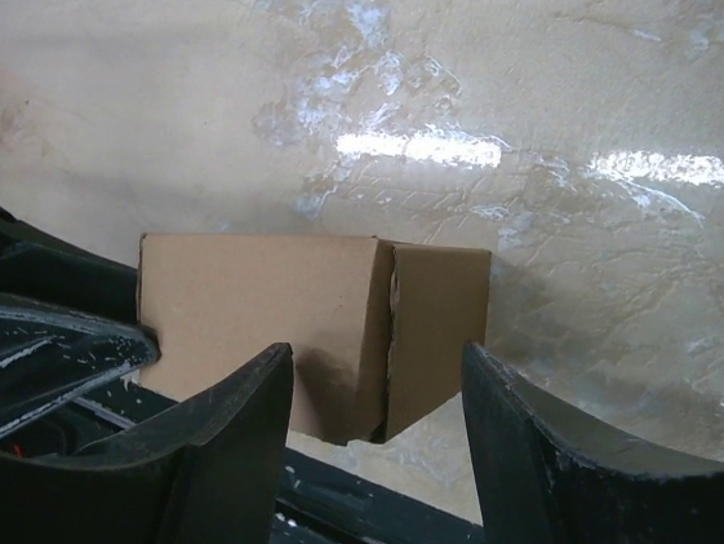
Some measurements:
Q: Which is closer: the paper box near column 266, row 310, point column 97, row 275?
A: The paper box near column 266, row 310, by the look of it.
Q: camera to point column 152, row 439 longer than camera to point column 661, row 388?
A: No.
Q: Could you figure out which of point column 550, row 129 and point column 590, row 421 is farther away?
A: Point column 550, row 129 sits farther back.
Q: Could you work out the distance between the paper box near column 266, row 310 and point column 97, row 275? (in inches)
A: Somewhere around 3.9 inches.
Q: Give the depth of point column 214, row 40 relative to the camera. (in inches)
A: Roughly 12.4 inches from the viewpoint.
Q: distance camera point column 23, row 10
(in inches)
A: Looks like 16.4 inches.
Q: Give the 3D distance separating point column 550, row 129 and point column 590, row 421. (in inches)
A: About 6.5 inches apart.
